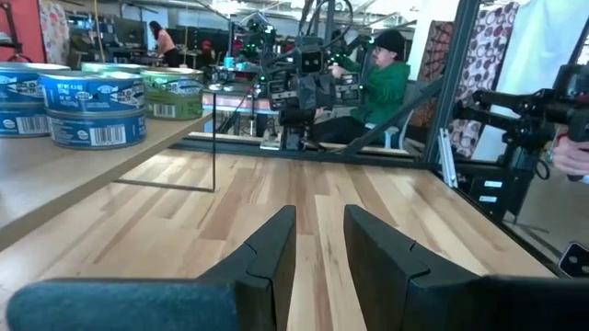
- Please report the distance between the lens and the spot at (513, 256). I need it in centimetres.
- Approximately 41 cm
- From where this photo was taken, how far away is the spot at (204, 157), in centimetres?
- Approximately 66 cm
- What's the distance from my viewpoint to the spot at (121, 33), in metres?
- Approximately 3.85 m
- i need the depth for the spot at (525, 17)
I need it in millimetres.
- Approximately 2062 mm
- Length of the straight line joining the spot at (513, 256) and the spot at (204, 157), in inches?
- Approximately 23 in
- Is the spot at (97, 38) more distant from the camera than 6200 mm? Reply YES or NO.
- NO
